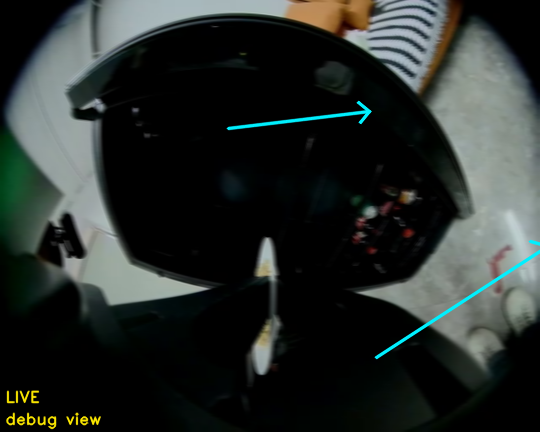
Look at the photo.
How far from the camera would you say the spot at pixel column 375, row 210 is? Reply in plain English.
Approximately 381 millimetres.

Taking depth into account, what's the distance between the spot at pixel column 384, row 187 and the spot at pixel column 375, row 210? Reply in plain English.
Straight line: 85 millimetres.

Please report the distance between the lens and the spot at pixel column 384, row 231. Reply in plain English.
367 millimetres or so.

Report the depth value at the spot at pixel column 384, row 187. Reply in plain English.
Approximately 347 millimetres.

